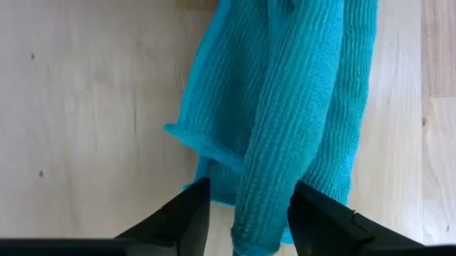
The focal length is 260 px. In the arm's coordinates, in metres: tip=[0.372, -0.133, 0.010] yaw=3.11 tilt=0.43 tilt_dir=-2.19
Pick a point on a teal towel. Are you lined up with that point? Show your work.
Teal towel: at (273, 106)
Spot straight below the gripper: (249, 188)
Gap right in the image ≈ 0.001 m
Gap up in the image ≈ 0.032 m
Image right, in the arm's axes = (cos(yaw), sin(yaw)) = (cos(3.11), sin(3.11)) = (-1.000, 0.032)
Image up, in the arm's axes = (-sin(yaw), cos(yaw)) = (-0.032, -1.000)
Move = gap right × image right + gap up × image up = 0.001 × (-1.000, 0.032) + 0.032 × (-0.032, -1.000) = (-0.002, -0.032) m
Target = tip + move = (0.372, -0.133) + (-0.002, -0.032) = (0.370, -0.165) m
Length of the move = √((-0.002)² + (-0.032)²) = 0.032 m
Lined up (within 0.02 m)? 0.032 ≥ 0.02, so no
